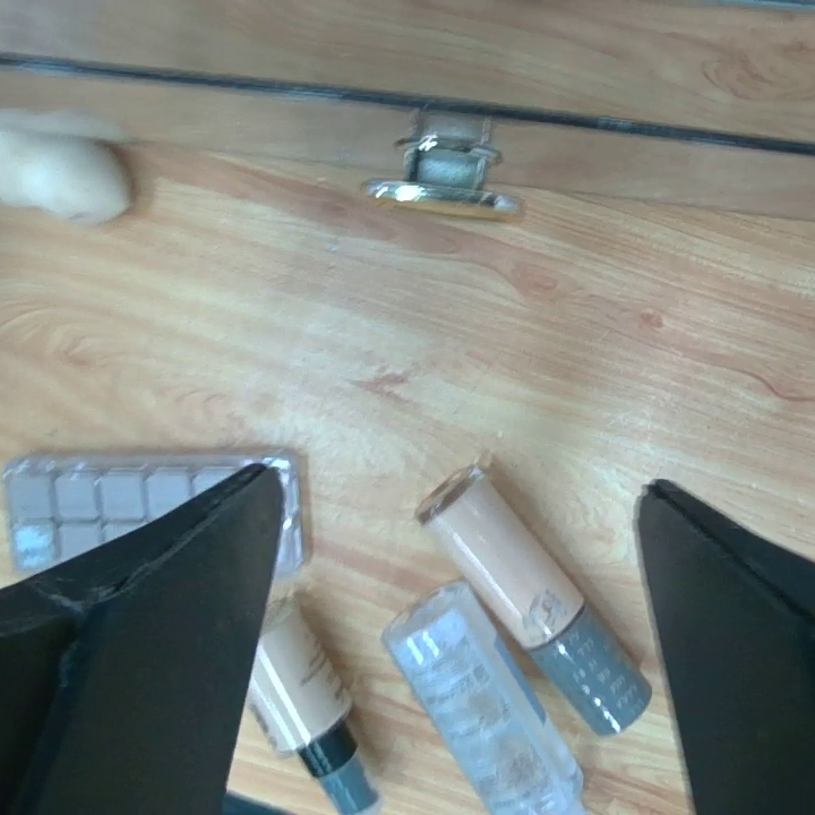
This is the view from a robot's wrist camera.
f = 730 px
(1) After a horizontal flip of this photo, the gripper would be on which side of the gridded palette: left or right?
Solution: left
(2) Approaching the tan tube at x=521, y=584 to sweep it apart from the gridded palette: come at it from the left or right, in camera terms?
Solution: left
